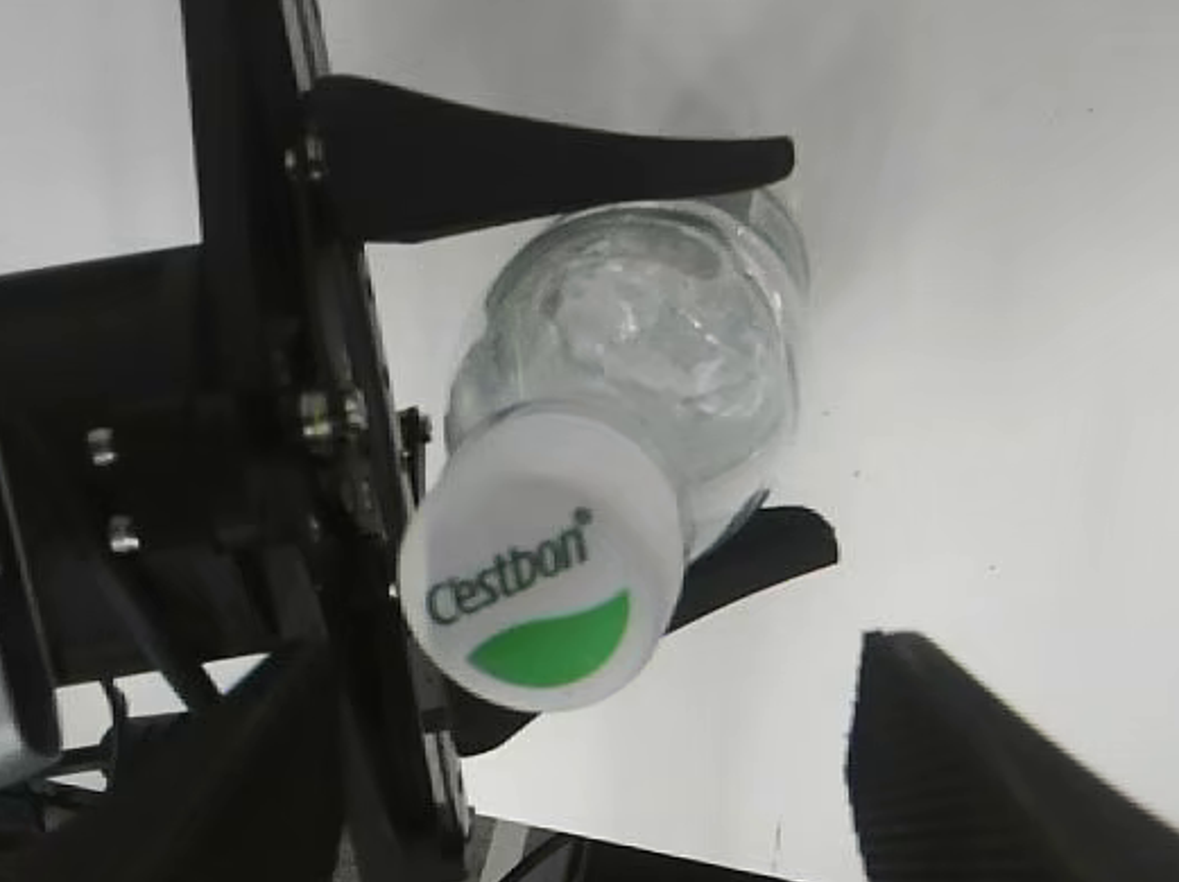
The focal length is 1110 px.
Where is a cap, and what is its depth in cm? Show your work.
Location: (541, 589)
Opposite edges: (470, 693), (621, 433)
Span in the image = sqrt((621 - 470)^2 + (693 - 433)^2) = 301 px
Actual span: about 3.4 cm
Distance = focal length * actual span / span in the image = 1110 * 3.4 / 301 = 12.5 cm
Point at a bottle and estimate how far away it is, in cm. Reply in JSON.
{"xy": [650, 347], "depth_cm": 17.0}
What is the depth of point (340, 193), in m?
0.167
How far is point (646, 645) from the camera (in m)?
0.125
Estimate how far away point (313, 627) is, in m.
0.174
